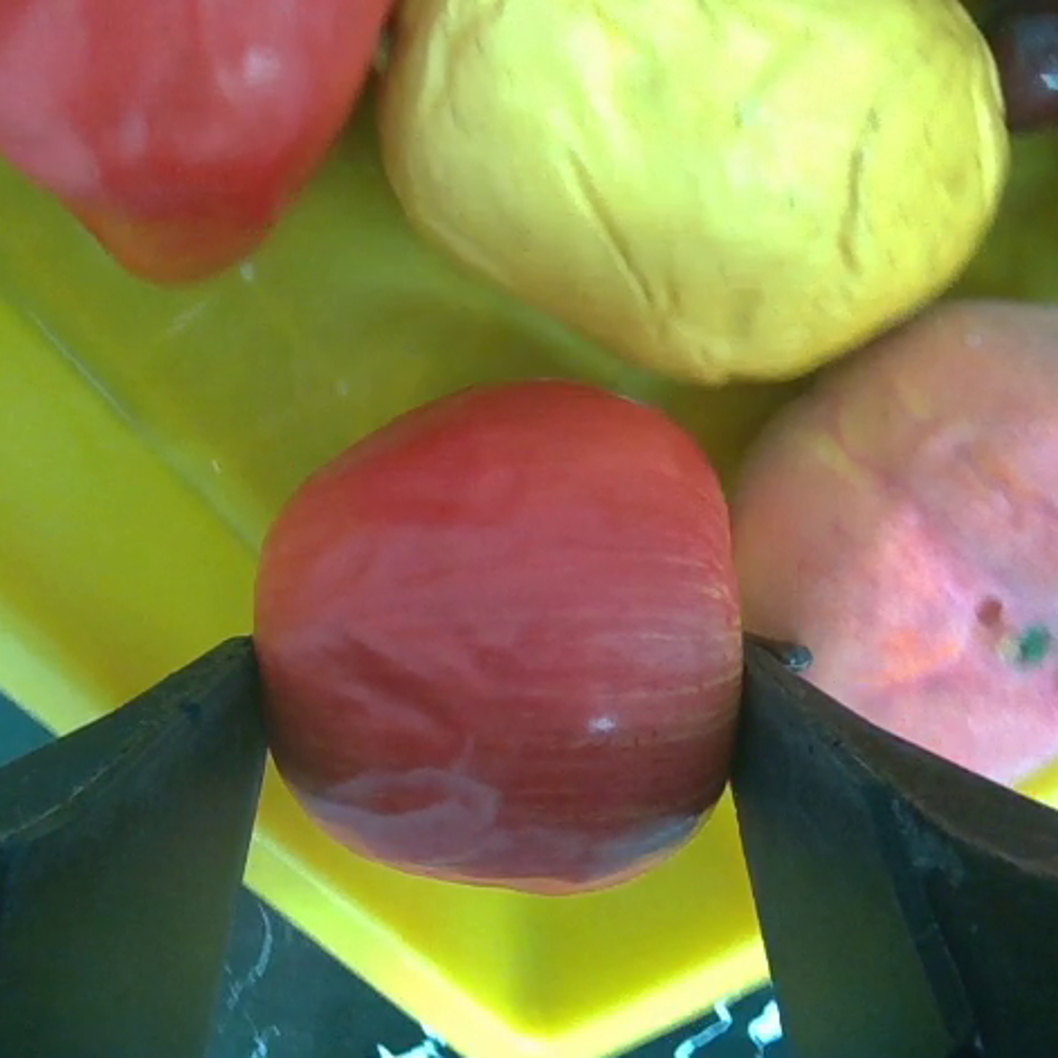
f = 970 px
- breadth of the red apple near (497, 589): 2.4 inches
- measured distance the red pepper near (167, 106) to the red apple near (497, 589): 2.4 inches
